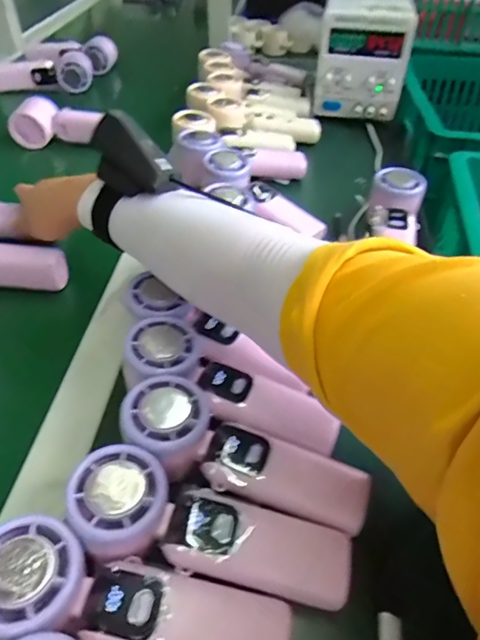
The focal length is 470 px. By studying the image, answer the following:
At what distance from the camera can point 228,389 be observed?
1.113 ft

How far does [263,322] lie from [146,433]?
101 mm

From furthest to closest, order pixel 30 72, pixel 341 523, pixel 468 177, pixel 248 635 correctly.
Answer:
pixel 30 72 > pixel 468 177 > pixel 341 523 > pixel 248 635

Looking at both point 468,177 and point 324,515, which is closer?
point 324,515

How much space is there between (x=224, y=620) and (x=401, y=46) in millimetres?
774

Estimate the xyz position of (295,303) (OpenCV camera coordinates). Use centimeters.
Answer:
(2.8, -0.8, 23.9)

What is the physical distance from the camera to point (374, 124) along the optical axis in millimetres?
738

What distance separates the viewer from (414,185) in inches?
20.21

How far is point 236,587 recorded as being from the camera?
264 mm

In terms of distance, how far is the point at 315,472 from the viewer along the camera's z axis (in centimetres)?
30.7

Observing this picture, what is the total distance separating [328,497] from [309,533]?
0.025 meters

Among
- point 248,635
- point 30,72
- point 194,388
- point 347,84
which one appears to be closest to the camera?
point 248,635

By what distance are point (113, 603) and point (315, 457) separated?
14.5 centimetres

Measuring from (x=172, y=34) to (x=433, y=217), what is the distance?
116.8 centimetres

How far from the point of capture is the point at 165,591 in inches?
10.09

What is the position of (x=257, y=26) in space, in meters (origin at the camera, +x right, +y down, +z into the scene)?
(0.038, -0.648, 1.028)

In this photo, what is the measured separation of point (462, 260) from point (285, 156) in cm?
46.7

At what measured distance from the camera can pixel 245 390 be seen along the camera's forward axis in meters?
0.341

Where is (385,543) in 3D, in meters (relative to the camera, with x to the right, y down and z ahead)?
(0.107, 0.164, 0.344)

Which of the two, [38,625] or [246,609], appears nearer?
[38,625]

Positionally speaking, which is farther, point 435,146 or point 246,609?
point 435,146

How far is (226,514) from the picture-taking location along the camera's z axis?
280 mm

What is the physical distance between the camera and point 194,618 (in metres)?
0.251
